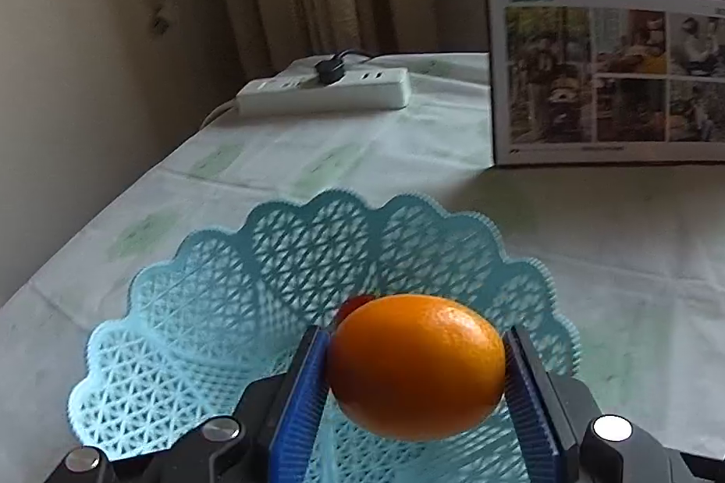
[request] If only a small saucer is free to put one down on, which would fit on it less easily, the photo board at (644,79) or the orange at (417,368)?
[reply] the photo board
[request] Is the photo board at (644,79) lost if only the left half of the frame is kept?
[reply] yes
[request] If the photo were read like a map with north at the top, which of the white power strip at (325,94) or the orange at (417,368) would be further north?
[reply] the white power strip
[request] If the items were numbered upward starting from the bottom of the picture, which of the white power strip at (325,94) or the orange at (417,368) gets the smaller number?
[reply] the orange
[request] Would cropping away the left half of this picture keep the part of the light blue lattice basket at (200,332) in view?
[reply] no
